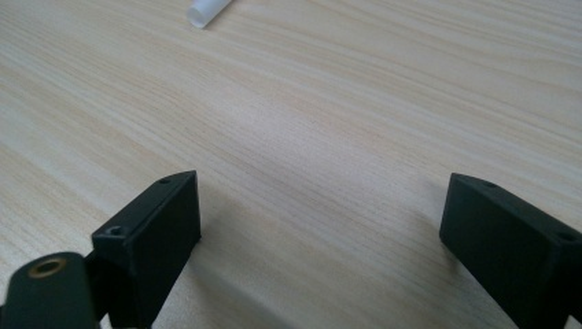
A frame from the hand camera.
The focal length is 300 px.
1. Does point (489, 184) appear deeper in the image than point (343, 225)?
No.
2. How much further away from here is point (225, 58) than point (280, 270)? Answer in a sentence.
Point (225, 58) is 4.5 cm farther back.
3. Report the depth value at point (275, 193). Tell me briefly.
10.9 cm.
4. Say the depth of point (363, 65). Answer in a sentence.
It's roughly 13.9 cm from the lens.
